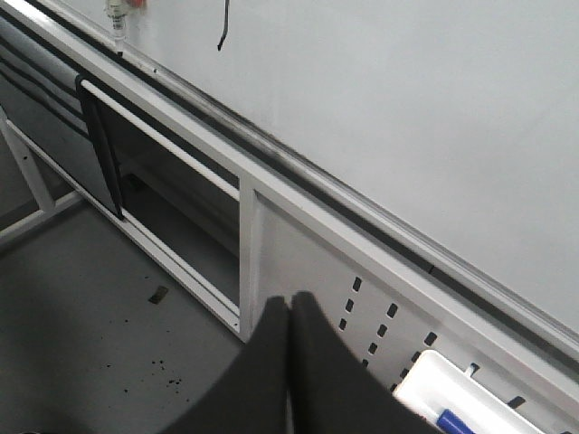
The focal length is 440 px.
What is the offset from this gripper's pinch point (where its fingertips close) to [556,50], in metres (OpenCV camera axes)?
(0.118, -0.102, 0.083)

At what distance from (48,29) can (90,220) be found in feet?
2.845

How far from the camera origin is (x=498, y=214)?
26.7 centimetres

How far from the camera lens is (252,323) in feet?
2.144

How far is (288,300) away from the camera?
0.539m

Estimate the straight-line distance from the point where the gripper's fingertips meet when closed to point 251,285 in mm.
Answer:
462

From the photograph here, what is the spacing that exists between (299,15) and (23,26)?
1.755 ft

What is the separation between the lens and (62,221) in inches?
51.63

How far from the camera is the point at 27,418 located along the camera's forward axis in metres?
0.968

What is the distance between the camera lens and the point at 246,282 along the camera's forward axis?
0.571 metres

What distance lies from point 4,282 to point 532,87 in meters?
1.324

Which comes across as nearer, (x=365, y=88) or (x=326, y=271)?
(x=365, y=88)

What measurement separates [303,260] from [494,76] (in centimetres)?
28.4

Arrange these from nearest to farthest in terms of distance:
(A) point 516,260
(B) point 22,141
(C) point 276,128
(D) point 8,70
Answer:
(A) point 516,260
(C) point 276,128
(D) point 8,70
(B) point 22,141

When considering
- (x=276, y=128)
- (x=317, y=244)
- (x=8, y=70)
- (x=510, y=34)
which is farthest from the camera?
(x=8, y=70)

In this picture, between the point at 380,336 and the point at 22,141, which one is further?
the point at 22,141

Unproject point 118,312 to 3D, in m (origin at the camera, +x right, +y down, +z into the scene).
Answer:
(-0.448, 0.269, 1.145)

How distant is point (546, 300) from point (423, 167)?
11.2cm

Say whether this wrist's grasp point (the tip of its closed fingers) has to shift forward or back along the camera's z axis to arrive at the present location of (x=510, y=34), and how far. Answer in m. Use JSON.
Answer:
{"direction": "forward", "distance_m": 0.092}

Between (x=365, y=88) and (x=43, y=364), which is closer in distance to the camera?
(x=365, y=88)

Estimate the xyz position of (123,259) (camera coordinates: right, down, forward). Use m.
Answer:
(-0.475, 0.144, 1.246)

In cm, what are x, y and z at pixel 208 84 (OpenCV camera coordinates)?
(-7.5, -10.9, 39.2)

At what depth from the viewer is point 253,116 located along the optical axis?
14.71 inches

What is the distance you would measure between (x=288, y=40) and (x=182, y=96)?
16.0 centimetres

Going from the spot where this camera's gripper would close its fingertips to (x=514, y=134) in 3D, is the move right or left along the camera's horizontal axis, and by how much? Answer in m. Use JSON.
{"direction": "right", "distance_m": 0.115}

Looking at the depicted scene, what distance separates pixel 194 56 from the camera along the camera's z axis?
38.2cm

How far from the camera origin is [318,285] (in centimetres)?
47.2
